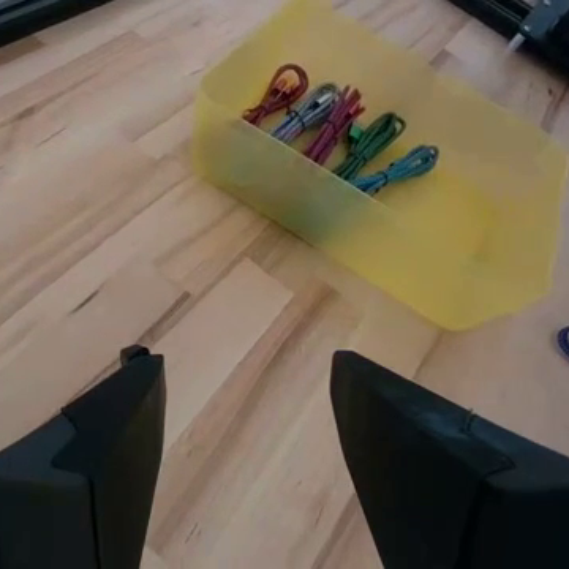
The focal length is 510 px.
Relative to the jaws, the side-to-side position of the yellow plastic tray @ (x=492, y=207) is 0.231 m right.
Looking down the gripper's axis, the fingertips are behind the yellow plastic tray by 0.339 m.
